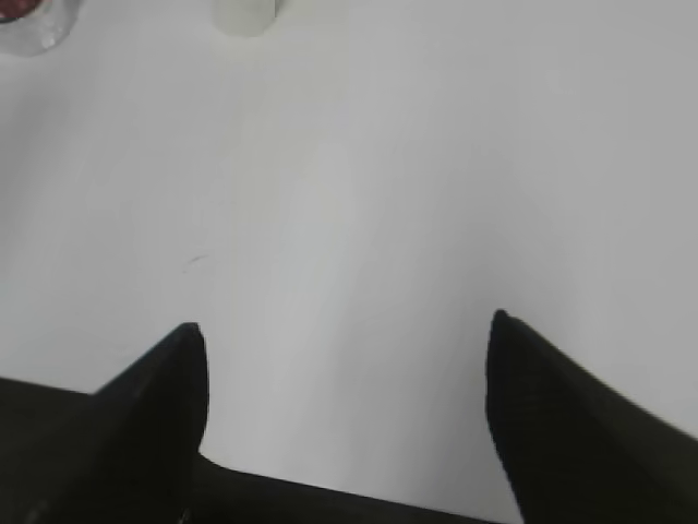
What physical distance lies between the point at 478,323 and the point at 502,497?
0.10 metres

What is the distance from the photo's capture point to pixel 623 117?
0.40 metres

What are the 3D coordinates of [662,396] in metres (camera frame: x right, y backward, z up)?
(0.184, -0.320, -0.092)

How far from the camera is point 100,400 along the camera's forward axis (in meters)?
0.09

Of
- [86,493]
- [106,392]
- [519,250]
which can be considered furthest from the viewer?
[519,250]

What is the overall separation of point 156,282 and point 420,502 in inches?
8.33

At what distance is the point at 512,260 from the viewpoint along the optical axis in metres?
0.35

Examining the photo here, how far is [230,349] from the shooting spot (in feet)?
1.10

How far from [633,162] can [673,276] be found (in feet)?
0.28

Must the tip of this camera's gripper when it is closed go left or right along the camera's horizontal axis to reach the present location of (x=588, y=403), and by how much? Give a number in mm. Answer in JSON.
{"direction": "right", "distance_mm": 38}

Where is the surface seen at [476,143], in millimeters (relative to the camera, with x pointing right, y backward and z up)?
(91, -390, 72)

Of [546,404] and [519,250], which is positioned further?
[519,250]

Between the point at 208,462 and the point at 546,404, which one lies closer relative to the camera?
the point at 546,404

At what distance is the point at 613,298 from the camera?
0.34m

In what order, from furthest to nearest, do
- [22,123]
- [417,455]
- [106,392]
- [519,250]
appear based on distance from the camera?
[22,123] → [519,250] → [417,455] → [106,392]

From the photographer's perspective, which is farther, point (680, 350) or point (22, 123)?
point (22, 123)

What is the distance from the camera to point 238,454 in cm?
31.2

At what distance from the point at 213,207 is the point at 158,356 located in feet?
0.93

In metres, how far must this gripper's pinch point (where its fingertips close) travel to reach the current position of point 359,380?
0.21

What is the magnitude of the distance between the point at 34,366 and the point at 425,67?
0.34 m

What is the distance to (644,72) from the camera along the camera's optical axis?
410mm

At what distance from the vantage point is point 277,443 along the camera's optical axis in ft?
1.03

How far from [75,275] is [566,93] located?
372 mm

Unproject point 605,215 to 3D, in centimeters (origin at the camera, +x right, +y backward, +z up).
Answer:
(17.3, -36.6, 1.8)

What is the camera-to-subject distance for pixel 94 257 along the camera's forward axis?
1.187 ft

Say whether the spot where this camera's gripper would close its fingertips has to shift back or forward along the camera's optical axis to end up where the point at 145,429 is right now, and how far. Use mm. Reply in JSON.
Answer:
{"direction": "back", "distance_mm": 34}

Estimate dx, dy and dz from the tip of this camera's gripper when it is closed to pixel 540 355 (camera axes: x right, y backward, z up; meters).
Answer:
(0.036, 0.021, 0.004)
